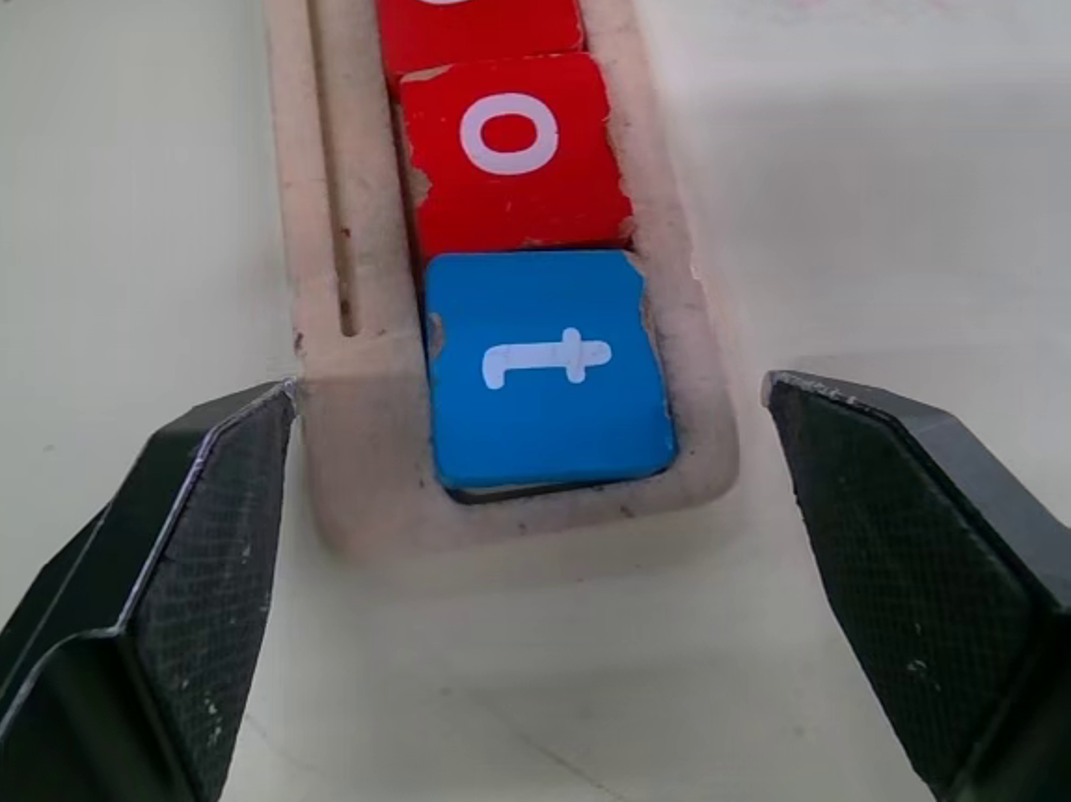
How about the letter blocks at pixel x=503, y=153, does it exceed 7 centimetres across?

Nope

What's the distance between the wooden tray at pixel x=505, y=525 and the letter blocks at pixel x=503, y=153? Tell me briefly.

Somewhere around 5.3 centimetres.

